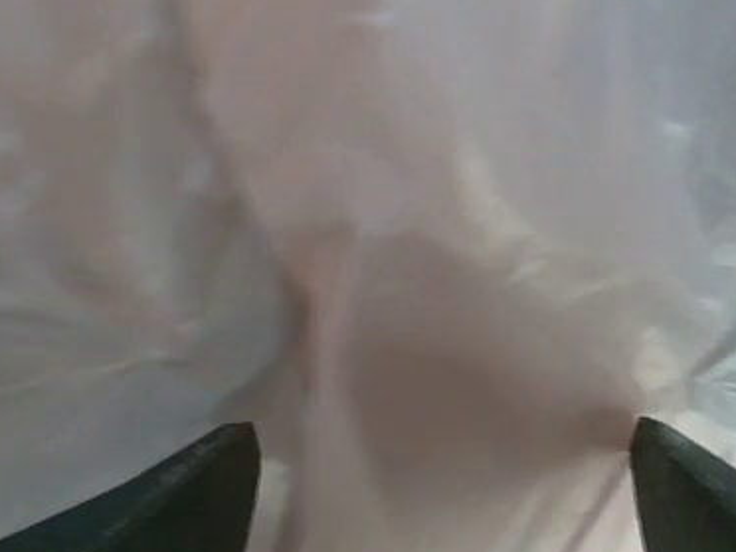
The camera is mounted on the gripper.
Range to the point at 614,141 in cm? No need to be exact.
14

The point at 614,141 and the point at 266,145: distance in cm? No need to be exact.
6

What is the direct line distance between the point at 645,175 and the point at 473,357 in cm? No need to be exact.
5

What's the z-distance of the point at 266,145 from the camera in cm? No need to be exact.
14

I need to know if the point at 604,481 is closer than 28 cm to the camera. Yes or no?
yes

